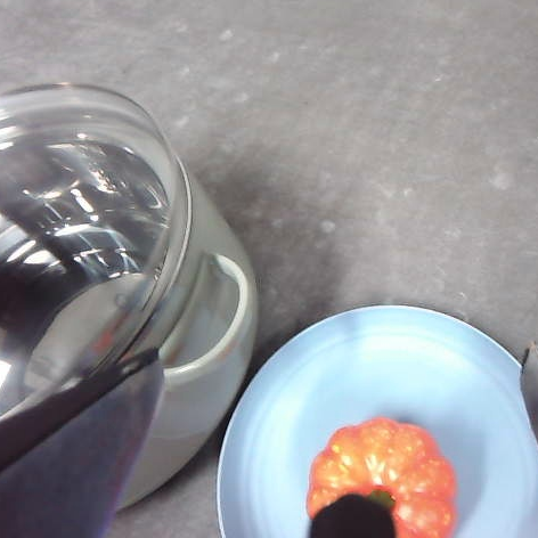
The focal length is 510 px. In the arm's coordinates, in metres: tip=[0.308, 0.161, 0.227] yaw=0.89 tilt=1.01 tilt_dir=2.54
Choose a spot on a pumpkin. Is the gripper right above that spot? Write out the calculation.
Pumpkin: at (383, 464)
Spot straight below the gripper: (380, 495)
Offset right in the picture ≈ 0.002 m
Offset up in the picture ≈ 0.015 m
Picture right, in the arm's axes = (cos(yaw), sin(yaw)) = (cos(0.89), sin(0.89)) = (0.629, 0.777)
Picture up, in the arm's axes = (-sin(yaw), cos(yaw)) = (-0.777, 0.629)
Move = offset right × picture right + offset up × picture up = 0.002 × (0.629, 0.777) + 0.015 × (-0.777, 0.629) = (-0.010, 0.011) m
Goal = tip + move = (0.308, 0.161) + (-0.010, 0.011) = (0.298, 0.172) m
Distance to move = √((-0.010)² + 0.011²) = 0.015 m
Lined up (within 0.02 m)? 0.015 < 0.02, so yes
